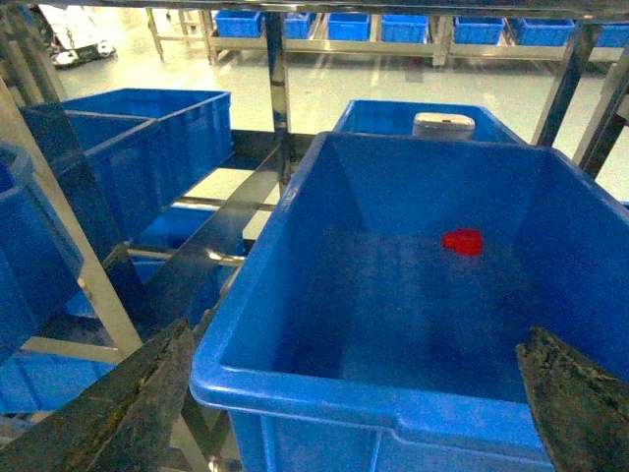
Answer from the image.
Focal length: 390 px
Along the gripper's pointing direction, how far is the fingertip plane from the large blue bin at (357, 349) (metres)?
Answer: about 0.270m
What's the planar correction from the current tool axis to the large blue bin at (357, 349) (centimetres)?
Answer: 2.9cm to the right, then 28.0cm down
